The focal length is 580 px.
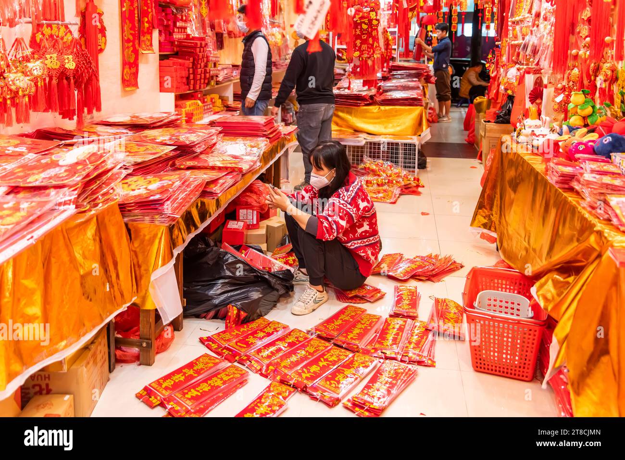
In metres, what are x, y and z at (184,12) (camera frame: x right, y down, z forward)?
(-1.09, -1.86, 4.93)

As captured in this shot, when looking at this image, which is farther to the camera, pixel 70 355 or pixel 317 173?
pixel 317 173

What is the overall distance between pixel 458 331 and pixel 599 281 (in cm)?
105

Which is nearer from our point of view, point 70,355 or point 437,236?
point 70,355

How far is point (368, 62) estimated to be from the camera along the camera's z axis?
6.45 meters

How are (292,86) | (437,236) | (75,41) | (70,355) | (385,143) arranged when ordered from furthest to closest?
(385,143) → (292,86) → (437,236) → (75,41) → (70,355)

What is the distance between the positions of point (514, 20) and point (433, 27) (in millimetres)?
6675

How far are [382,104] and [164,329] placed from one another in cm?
472

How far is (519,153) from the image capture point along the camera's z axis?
3678 mm

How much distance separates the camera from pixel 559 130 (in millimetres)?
3553

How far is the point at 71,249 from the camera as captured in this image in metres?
1.92

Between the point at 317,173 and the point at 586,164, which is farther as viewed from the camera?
the point at 317,173

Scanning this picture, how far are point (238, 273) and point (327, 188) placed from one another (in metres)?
0.68

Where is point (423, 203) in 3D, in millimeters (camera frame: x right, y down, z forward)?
(1067, -252, 5539)

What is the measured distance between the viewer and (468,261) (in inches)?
156

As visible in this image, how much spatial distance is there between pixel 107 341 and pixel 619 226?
2015mm

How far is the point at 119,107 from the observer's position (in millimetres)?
3875

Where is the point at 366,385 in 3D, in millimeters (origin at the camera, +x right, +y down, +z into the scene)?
(223, 638, 2369)

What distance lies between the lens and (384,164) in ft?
21.1

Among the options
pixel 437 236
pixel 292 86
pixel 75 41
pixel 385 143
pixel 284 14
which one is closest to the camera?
pixel 75 41

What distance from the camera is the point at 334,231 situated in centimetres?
300

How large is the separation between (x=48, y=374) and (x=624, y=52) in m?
3.18

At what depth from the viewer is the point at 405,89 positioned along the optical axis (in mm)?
7234
